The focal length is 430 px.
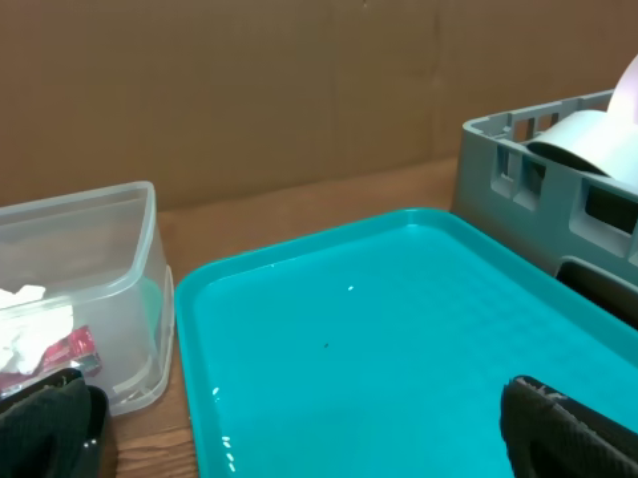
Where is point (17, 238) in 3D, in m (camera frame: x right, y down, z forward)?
(-0.285, -0.001, 0.392)

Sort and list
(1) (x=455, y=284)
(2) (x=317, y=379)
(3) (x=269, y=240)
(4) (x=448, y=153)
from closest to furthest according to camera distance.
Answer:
1. (2) (x=317, y=379)
2. (1) (x=455, y=284)
3. (3) (x=269, y=240)
4. (4) (x=448, y=153)

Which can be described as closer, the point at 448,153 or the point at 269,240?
the point at 269,240

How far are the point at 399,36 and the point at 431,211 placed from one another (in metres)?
0.25

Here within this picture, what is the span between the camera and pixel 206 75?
535 mm

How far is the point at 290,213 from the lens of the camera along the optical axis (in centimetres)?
55.9

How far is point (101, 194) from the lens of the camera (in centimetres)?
39.4

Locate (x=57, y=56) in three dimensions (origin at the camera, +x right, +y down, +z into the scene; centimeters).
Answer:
(-30.8, -21.6, 49.1)

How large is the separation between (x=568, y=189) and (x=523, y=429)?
322 mm

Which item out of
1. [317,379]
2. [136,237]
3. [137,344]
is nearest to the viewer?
[137,344]

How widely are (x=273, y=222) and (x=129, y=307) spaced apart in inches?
11.42

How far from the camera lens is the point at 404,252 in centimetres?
44.6

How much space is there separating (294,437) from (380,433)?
0.06 m

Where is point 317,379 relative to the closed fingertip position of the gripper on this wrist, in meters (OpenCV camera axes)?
(0.004, 0.068, 0.218)

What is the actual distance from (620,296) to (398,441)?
20.8 cm

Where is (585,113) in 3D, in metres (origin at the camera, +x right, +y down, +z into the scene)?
(0.218, -0.103, 0.363)

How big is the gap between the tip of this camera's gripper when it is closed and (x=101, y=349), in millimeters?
229

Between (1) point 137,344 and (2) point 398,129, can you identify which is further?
(2) point 398,129

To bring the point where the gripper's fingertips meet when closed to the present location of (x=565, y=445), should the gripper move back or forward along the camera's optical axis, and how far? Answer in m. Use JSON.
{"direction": "back", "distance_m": 0.019}

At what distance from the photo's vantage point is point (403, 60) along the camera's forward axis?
581 millimetres

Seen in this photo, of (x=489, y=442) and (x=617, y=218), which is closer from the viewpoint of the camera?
(x=489, y=442)

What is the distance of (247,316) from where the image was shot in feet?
1.25

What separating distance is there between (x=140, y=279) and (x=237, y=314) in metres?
0.13

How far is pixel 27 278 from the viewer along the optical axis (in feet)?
1.37

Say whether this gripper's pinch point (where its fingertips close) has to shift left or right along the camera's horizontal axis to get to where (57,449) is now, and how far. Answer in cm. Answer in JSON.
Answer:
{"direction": "left", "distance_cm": 4.5}

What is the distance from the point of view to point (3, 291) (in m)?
0.39

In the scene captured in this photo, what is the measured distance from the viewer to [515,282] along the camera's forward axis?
1.277 ft
